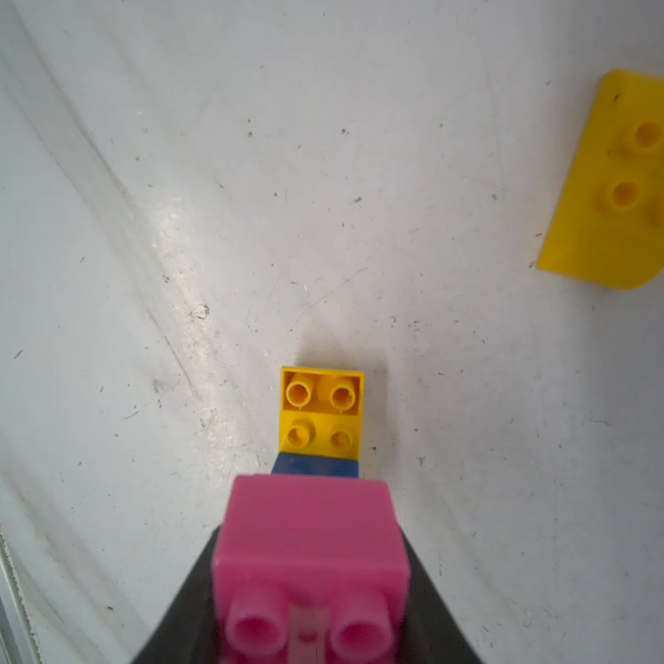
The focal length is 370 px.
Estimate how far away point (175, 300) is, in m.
0.16
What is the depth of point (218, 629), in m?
0.06
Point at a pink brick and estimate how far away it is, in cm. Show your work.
Position in the image: (309, 559)
Opposite edges: (212, 569), (409, 569)
Apparent span = 409 - 212 = 197 px
Actual span: about 3.2 cm
Distance from the camera = focal length * actual span / apparent span = 370 * 3.2 / 197 = 6.0 cm
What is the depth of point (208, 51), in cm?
14.2
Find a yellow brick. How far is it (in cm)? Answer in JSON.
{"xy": [659, 123], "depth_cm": 11.2}
